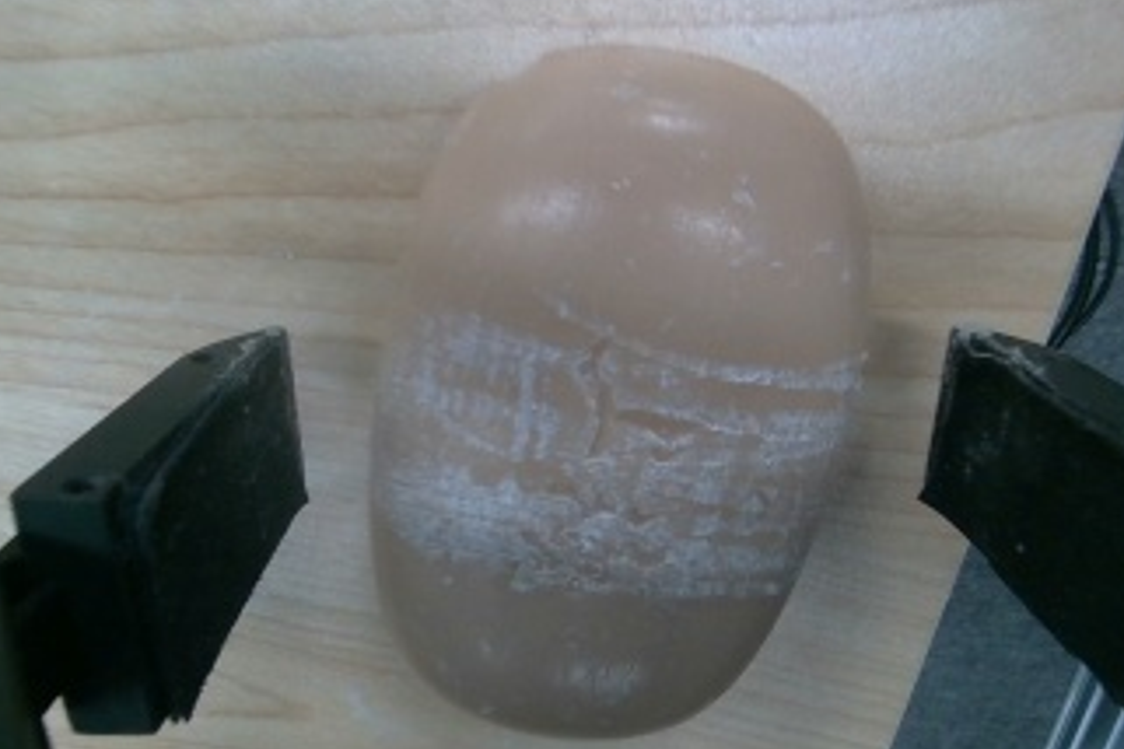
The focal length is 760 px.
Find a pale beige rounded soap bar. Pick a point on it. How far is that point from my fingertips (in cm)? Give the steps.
Where the fingertips would meet: at (633, 386), depth ≈ 11.2 cm
Pale beige rounded soap bar: at (618, 383), depth ≈ 7.6 cm
Forward = object depth − fingertip depth = 7.6 − 11.2 = -3.6 cm
Right of the fingertips ≈ -0.4 cm
Down from the fingertips ≈ -0.2 cm
Distance = √(forward² + right² + down²) = √((-3.6)² + (-0.4)² + (-0.2)²) = 3.6 cm
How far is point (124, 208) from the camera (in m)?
0.106
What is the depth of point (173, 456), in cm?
6.5
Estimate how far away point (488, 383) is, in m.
0.078
